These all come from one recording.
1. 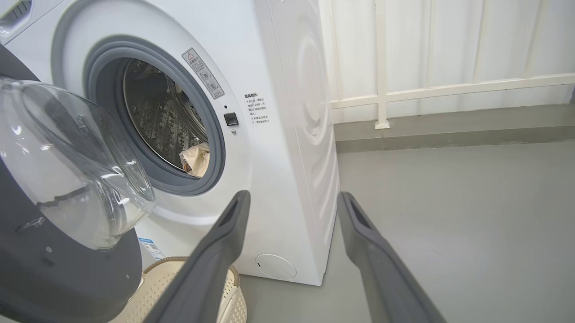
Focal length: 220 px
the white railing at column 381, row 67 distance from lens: 966 mm
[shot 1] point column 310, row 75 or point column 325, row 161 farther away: point column 325, row 161
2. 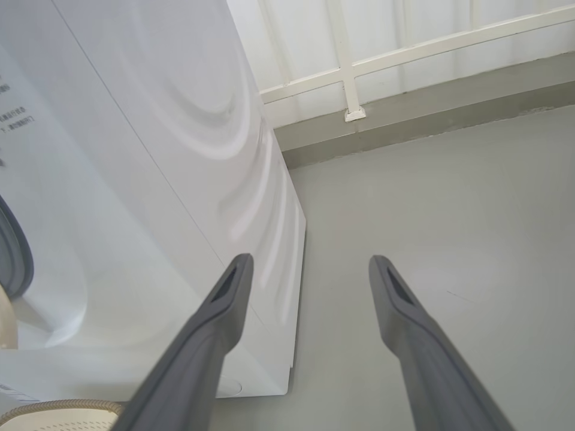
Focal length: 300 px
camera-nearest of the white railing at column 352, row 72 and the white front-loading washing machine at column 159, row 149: the white front-loading washing machine
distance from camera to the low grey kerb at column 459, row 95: 877 mm
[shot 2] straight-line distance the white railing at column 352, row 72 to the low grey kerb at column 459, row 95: 345 mm
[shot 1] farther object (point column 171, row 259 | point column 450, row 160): point column 450, row 160
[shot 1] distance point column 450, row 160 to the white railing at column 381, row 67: 485 mm
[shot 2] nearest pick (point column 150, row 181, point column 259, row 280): point column 150, row 181
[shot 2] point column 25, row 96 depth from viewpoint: 176 mm
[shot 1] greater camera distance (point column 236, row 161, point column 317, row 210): point column 317, row 210
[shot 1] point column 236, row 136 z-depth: 390 mm
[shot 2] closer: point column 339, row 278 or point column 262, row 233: point column 262, row 233
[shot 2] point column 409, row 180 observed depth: 752 mm
